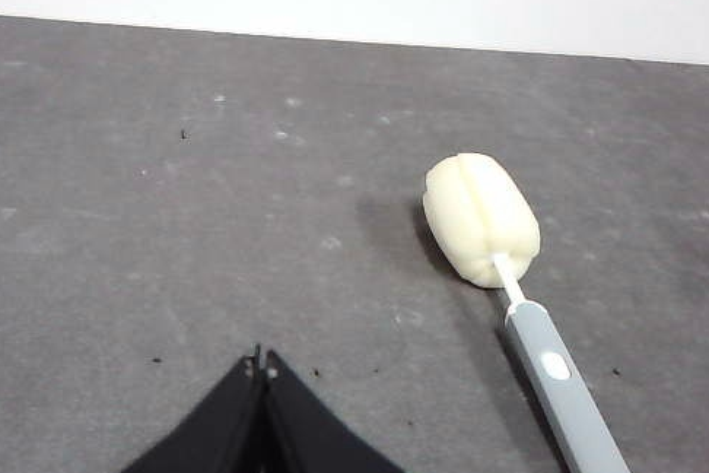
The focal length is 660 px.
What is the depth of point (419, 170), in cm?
48.7
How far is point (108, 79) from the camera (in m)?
0.581
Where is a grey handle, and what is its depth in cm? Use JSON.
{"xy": [597, 467], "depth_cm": 25.6}
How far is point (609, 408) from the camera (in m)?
0.298
